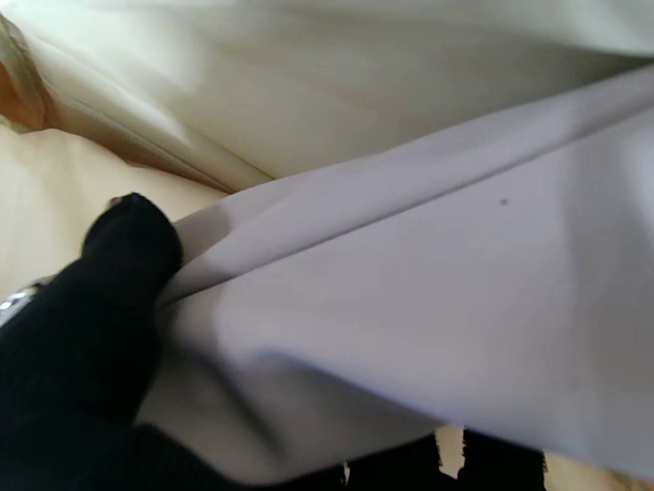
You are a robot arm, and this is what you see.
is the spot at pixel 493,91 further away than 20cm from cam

No

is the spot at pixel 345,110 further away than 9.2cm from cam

Yes

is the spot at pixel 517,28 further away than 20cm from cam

No

